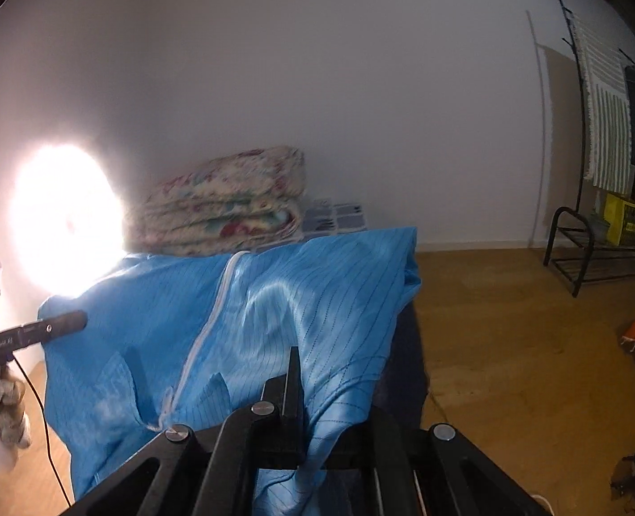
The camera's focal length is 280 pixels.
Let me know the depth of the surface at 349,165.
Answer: Approx. 128.2 centimetres
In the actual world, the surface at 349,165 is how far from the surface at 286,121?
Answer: Approx. 36.6 centimetres
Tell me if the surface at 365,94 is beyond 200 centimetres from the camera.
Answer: No
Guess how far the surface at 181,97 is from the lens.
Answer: Approx. 107.9 centimetres
